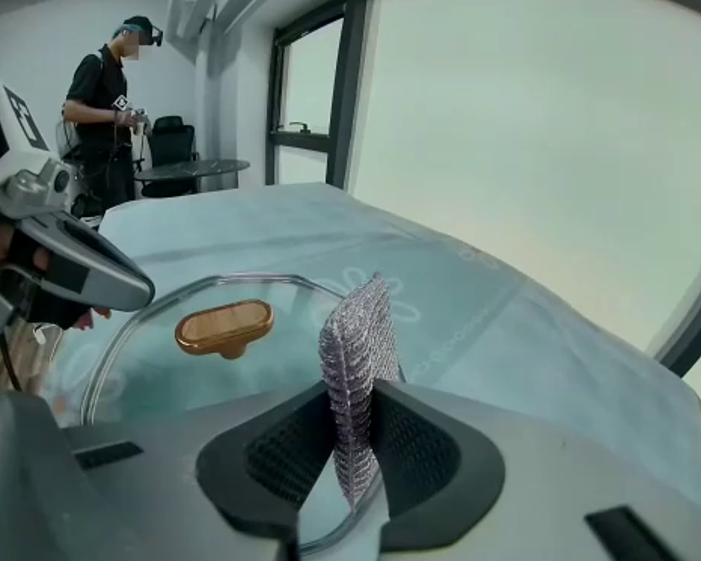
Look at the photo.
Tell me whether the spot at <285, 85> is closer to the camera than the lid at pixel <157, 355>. No.
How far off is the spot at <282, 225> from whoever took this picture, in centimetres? 47.9 centimetres.
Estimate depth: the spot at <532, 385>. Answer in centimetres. 21.7 centimetres.
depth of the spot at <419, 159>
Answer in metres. 0.884 metres.
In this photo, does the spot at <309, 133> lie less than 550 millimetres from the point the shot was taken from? No.
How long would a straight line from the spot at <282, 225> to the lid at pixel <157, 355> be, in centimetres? 35.8 centimetres.
